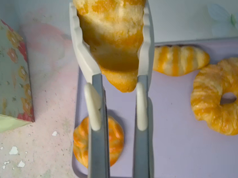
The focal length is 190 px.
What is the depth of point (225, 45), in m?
0.398
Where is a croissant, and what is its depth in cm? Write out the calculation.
Pixel: (110, 10)
Endpoints: (77, 12), (143, 12)
Size in pixels = 143 - 77 = 66 px
Physical size ≈ 5.0 cm
Distance from the camera = focal length * physical size / size in pixels = 190 * 5.0 / 66 = 14.4 cm
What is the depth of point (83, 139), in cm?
37.4
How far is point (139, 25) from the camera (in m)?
0.137
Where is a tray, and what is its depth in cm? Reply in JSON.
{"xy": [192, 161], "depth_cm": 35.6}
